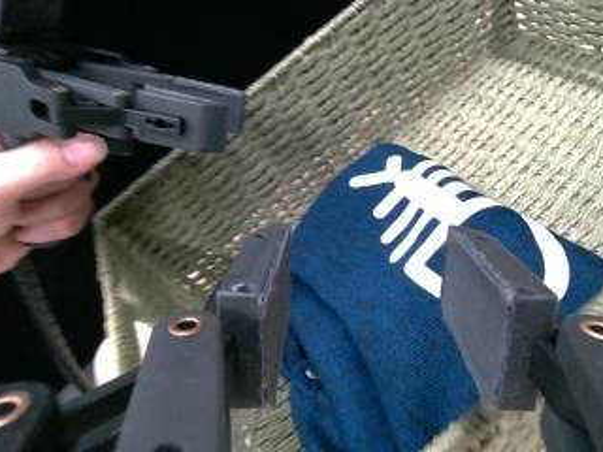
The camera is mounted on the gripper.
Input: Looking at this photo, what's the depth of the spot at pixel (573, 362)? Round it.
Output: It's about 6 cm away.
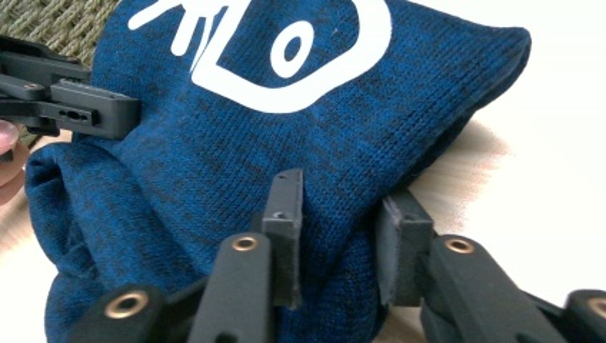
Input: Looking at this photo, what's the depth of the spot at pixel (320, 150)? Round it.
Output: It's about 9 cm away.
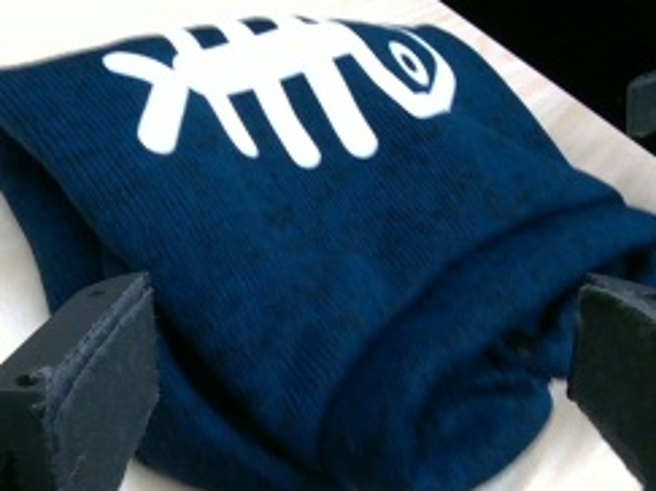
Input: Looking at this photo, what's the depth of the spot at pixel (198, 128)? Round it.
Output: It's about 16 cm away.
